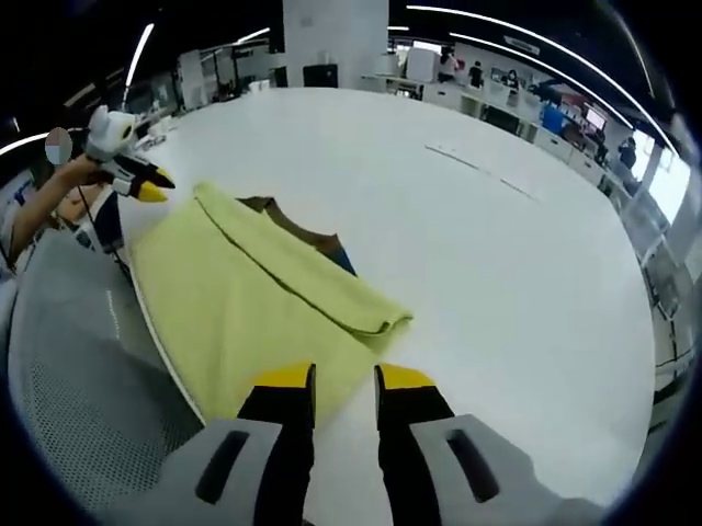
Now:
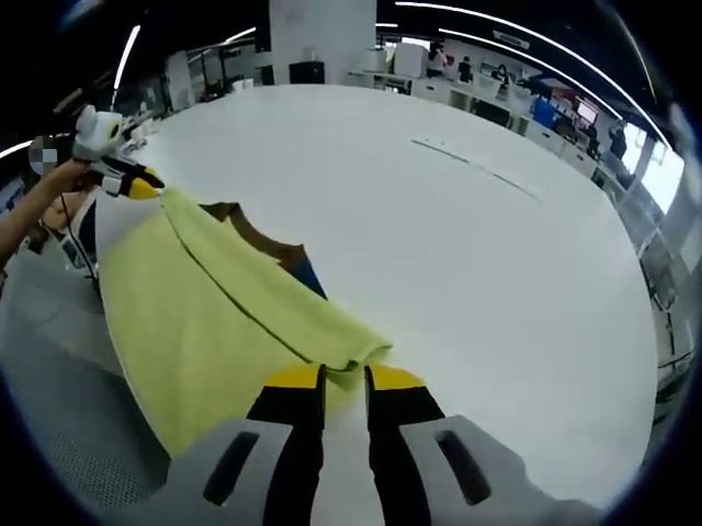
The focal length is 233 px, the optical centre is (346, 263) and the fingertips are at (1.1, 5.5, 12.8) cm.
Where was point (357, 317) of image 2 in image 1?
[383, 293]
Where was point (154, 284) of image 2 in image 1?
[194, 267]
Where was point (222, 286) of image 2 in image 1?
[264, 267]
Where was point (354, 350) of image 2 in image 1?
[384, 316]
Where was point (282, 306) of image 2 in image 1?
[321, 283]
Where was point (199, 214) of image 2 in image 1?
[236, 206]
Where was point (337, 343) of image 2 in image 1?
[369, 311]
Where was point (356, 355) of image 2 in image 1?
[387, 319]
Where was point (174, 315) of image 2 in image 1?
[216, 294]
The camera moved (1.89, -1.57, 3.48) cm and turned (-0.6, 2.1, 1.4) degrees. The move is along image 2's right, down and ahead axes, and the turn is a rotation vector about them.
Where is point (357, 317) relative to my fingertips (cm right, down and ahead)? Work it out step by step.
Same point in image 1: (383, 293)
Lens distortion: small
Without the rotation = (383, 293) rotated by (0.6, -2.1, -1.4) degrees = (375, 290)
Parallax in y = 290 − 317 = -27 px
Pixels from centre = 290 − 263 = 27 px
Depth = (focal length × move down − pixels from centre × move ahead) ÷ parallax = (233 × (-1.57) − 27 × 3.48) ÷ (-27) = (-365.81 − 93.96) ÷ (-27) = -459.77 ÷ (-27) = 17.0 cm
Right of the camera = (x − centre x) × depth ÷ focal length = (357 − 346) × 17.0 ÷ 233 = 0.8 cm
Down from the camera = (y − centre y) × depth ÷ focal length = (317 − 263) × 17.0 ÷ 233 = 3.9 cm
Offset = (right, down, depth) − fingertips = (0.8, 3.9, 17.0) − (1.1, 5.5, 12.8) = (-0.3, -1.6, 4.2) cm
Would the fingertips close on that exact spot? no
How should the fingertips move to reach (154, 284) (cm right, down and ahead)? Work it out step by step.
Same point in image 1: (194, 267)
Lens distortion: too large to triangulate
Depth ≈ 17.6 cm
Right of the camera ≈ -19.6 cm
Down from the camera ≈ 2.1 cm
Offset = (right, down, depth) − fingertips = (-19.6, 2.1, 17.6) − (1.1, 5.5, 12.8) = (-20.7, -3.4, 4.8) cm
Would the fingertips close on that exact spot? no
